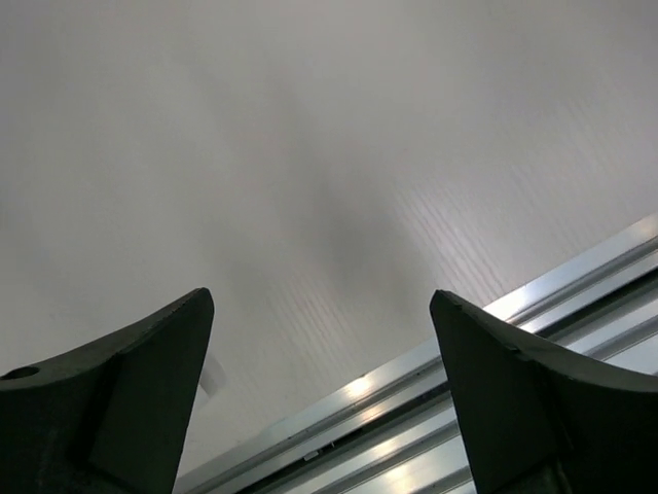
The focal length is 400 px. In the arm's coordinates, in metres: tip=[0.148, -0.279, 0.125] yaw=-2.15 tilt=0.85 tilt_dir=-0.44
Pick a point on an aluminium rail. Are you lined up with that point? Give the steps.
Aluminium rail: pixel (411, 381)
Spot straight below the gripper: (353, 276)
Offset right in the picture ≈ 0.039 m
Offset up in the picture ≈ -0.067 m
Picture right, in the arm's axes = (cos(yaw), sin(yaw)) = (cos(-2.15), sin(-2.15)) = (-0.547, -0.837)
Picture up, in the arm's axes = (-sin(yaw), cos(yaw)) = (0.837, -0.547)
Move = offset right * picture right + offset up * picture up = 0.039 * (-0.547, -0.837) + (-0.067) * (0.837, -0.547) = (-0.077, 0.004) m
New position = tip + move = (0.148, -0.279) + (-0.077, 0.004) = (0.071, -0.275) m
Length of the move = sqrt((-0.077)^2 + 0.004^2) = 0.077 m
Lined up (within 0.02 m)? 0.077 >= 0.02, so no
